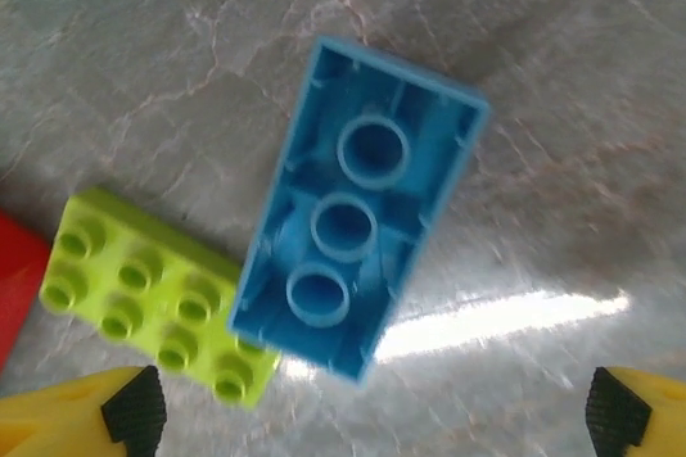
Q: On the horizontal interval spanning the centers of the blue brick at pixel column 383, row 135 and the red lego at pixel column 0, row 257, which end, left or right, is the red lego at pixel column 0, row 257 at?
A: left
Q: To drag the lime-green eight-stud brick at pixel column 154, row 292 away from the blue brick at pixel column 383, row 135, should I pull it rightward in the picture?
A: no
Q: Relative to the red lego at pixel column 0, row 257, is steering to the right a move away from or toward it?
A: away from
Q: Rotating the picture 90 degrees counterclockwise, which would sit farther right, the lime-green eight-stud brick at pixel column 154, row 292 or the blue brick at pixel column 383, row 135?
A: the lime-green eight-stud brick
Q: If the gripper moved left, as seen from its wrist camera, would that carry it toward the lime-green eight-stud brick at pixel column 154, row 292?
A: yes
